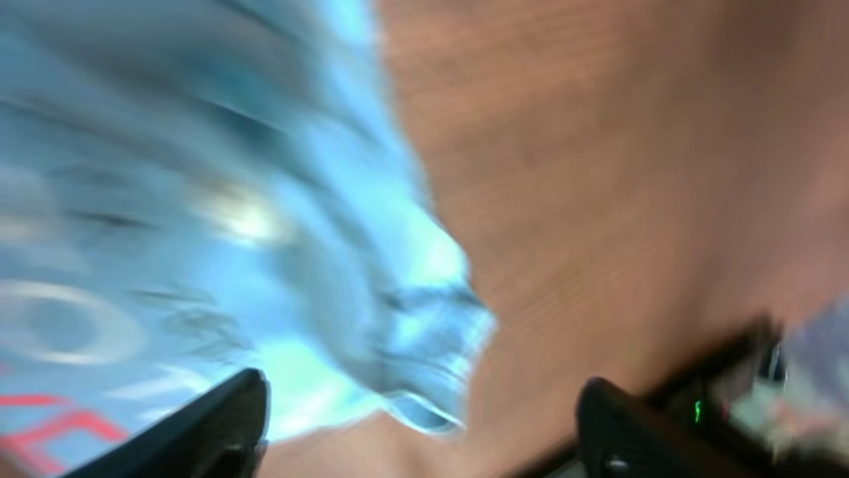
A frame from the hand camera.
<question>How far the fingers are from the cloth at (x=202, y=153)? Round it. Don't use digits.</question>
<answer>five inches</answer>
